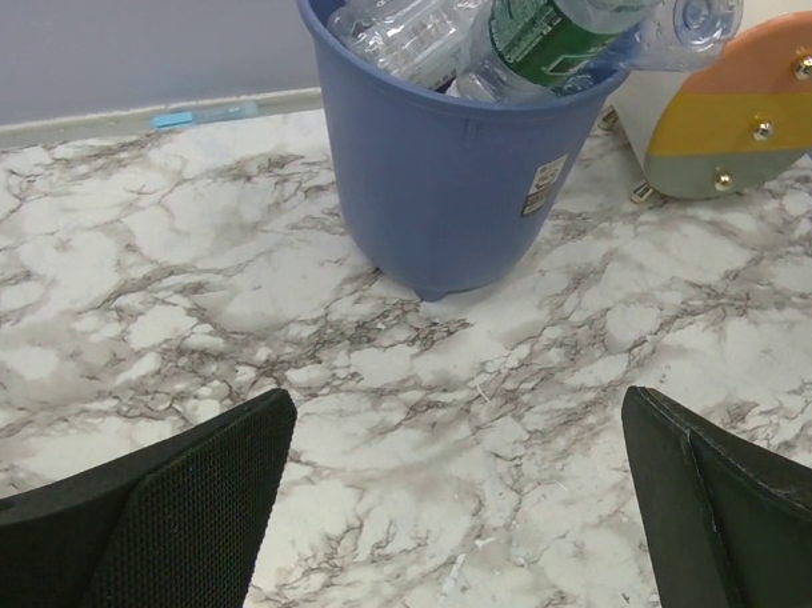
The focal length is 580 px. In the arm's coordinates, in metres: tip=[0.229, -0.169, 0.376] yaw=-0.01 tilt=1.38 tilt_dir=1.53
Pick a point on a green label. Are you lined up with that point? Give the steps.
Green label: at (544, 47)
Where the gripper would land if lowered straight down: (406, 567)
Gap right in the image ≈ 0.054 m
Gap up in the image ≈ 0.237 m
Image right, in the arm's axes = (cos(yaw), sin(yaw)) = (cos(-0.01), sin(-0.01)) = (1.000, -0.010)
Image up, in the arm's axes = (-sin(yaw), cos(yaw)) = (0.010, 1.000)
Move = gap right × image right + gap up × image up = 0.054 × (1.000, -0.010) + 0.237 × (0.010, 1.000) = (0.056, 0.236) m
Target = tip + move = (0.229, -0.169) + (0.056, 0.236) = (0.285, 0.067) m
Distance to move = √(0.056² + 0.236²) = 0.243 m
Lined up (within 0.02 m)? 0.243 ≥ 0.02, so no
